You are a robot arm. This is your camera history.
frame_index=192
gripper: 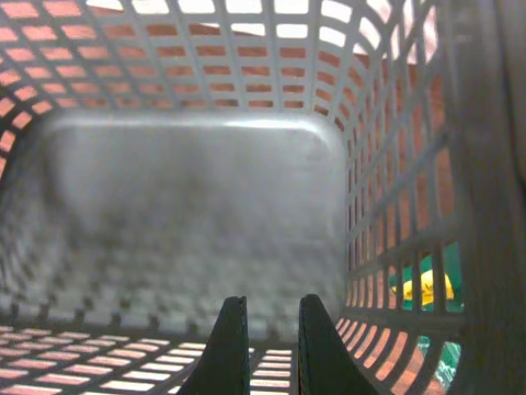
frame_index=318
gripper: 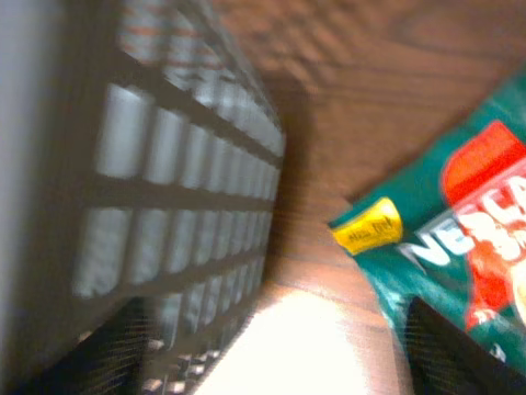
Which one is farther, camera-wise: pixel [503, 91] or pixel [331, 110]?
Pixel [331, 110].

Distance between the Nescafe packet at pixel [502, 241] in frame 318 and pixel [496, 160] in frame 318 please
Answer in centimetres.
6.3 cm.

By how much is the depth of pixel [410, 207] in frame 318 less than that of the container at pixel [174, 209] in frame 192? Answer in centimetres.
9.3 cm.

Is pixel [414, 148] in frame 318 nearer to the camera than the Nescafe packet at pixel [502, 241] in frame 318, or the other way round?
The Nescafe packet at pixel [502, 241] in frame 318.

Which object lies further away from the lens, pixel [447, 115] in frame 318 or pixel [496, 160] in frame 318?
Pixel [447, 115] in frame 318.

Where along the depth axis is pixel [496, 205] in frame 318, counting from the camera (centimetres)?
21.8 cm.

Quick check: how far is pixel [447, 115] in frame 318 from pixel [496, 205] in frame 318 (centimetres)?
10.2 cm.

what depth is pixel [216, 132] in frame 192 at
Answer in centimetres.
37.6 cm.

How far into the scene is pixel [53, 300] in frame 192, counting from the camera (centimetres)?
34.3 cm.

